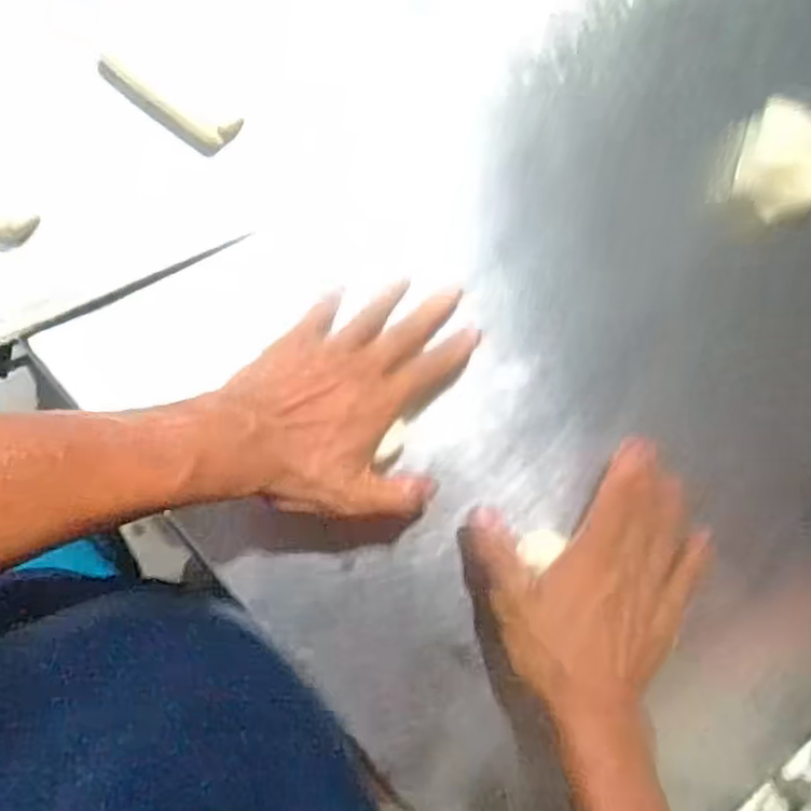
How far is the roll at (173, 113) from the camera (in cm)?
46.7
